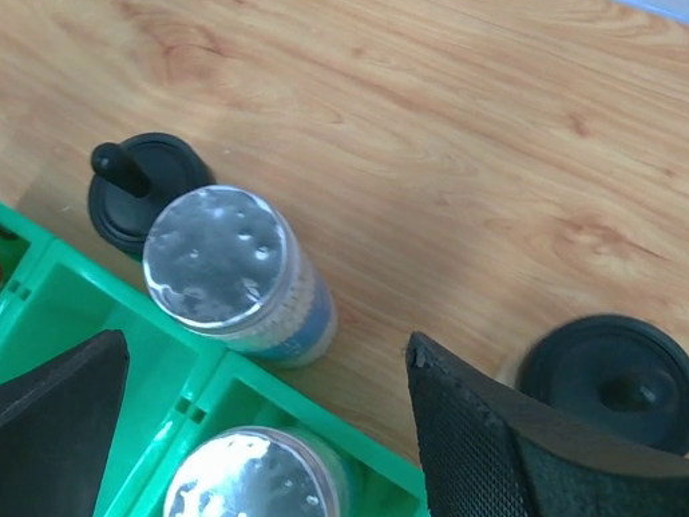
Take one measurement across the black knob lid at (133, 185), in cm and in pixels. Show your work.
True size ≈ 5.9 cm
Edges: (94, 227), (178, 139)
Apparent size = √((178 - 94)² + (227 - 139)²) = 122 px
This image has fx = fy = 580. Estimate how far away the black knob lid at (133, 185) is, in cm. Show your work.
Depth = focal length · true size / apparent size = 580 · 5.9 / 122 = 28.0 cm
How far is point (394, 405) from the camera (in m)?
0.332
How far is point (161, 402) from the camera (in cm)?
36.1
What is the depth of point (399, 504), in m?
0.269
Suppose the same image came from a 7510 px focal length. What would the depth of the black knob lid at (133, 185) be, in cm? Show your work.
Depth = focal length · true size / apparent size = 7510 · 5.9 / 122 = 363.2 cm
